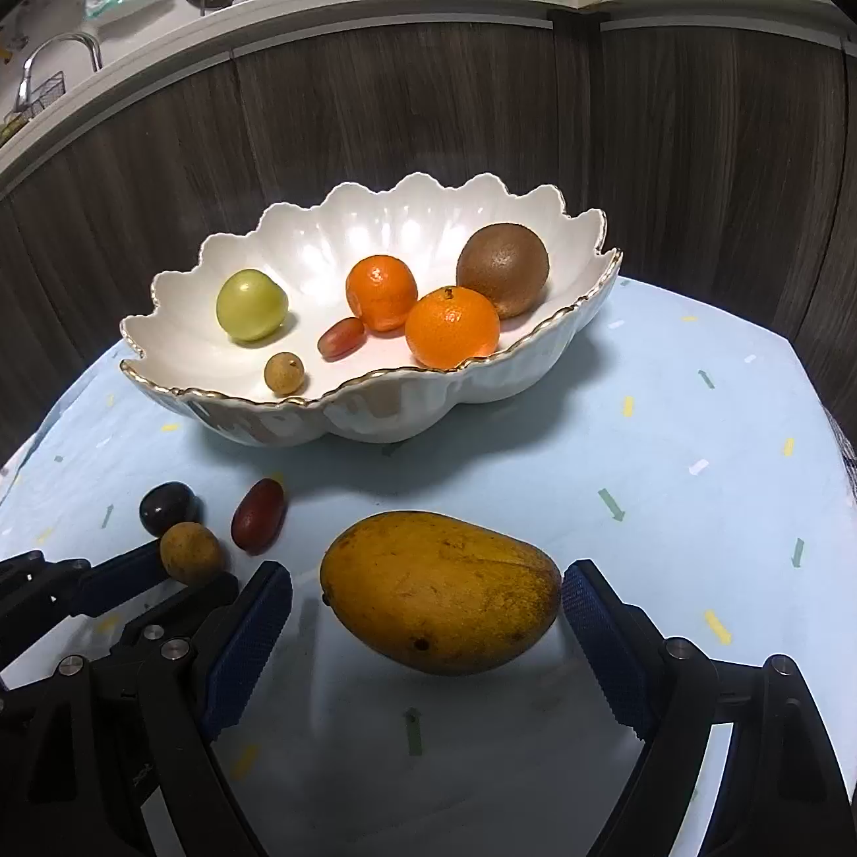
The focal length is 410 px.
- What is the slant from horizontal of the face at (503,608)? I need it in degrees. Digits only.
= 26
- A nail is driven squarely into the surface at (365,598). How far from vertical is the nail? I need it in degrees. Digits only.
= 31
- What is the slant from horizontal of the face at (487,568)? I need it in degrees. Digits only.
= 20
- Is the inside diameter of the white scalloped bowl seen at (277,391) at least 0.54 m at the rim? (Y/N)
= N.
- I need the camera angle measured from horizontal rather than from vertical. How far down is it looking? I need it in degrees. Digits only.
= 45
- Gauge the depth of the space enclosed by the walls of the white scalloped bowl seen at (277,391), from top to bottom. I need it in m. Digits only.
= 0.06
